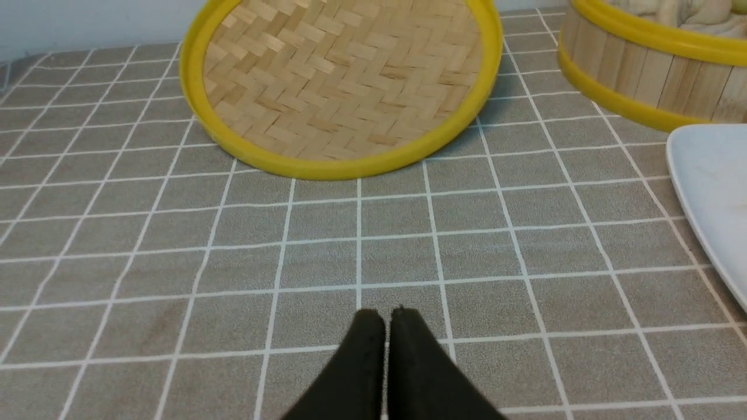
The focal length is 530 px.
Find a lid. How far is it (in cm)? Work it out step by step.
Location: (341, 87)
Opposite edges: (183, 90), (491, 90)
Size in pixels = 491 - 183 = 308 px
True size ≈ 24.0 cm
Distance from the camera = focal length × true size / size in pixels = 530 × 24.0 / 308 = 41.3 cm
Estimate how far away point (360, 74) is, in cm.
44.5
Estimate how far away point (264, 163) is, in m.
0.38
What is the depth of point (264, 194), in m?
0.37
